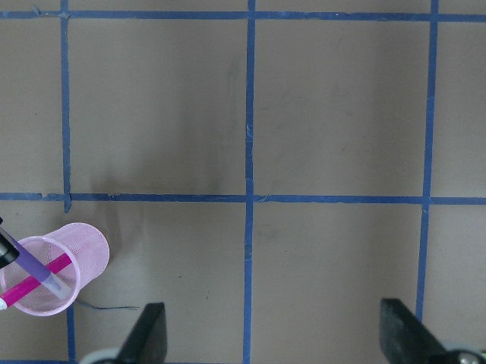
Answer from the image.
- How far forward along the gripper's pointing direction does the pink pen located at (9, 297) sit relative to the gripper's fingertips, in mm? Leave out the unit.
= 195
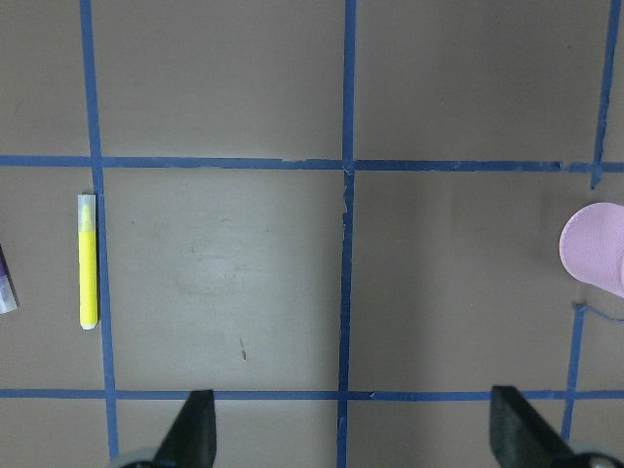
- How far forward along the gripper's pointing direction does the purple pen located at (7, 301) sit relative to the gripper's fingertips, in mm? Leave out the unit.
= 279
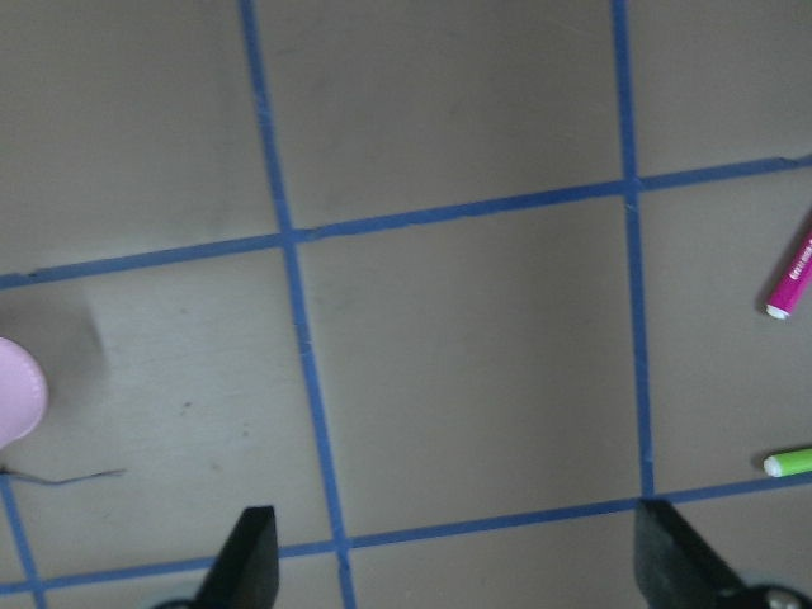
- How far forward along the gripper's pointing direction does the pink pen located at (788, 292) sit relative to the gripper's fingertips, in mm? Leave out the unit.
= 262
